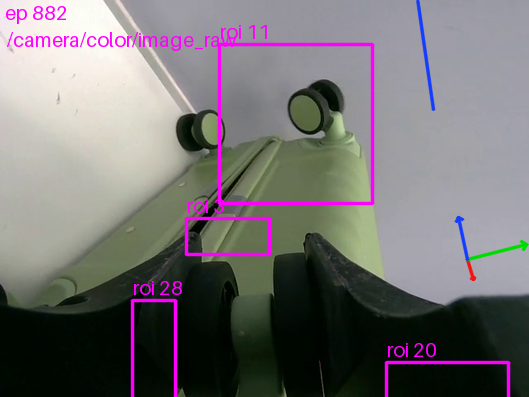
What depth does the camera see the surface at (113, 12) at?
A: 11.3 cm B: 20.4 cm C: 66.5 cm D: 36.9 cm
D: 36.9 cm
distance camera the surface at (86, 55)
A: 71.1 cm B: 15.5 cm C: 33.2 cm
C: 33.2 cm
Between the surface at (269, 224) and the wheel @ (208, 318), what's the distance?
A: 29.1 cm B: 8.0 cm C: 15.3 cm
C: 15.3 cm
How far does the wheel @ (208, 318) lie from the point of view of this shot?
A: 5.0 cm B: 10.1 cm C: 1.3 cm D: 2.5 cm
B: 10.1 cm
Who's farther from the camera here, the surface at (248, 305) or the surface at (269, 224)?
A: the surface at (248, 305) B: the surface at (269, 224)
B: the surface at (269, 224)
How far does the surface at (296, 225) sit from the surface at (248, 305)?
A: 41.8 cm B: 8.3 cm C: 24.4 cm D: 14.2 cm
D: 14.2 cm
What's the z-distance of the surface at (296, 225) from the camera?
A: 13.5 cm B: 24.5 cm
B: 24.5 cm
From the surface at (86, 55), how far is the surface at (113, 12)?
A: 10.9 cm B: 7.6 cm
B: 7.6 cm
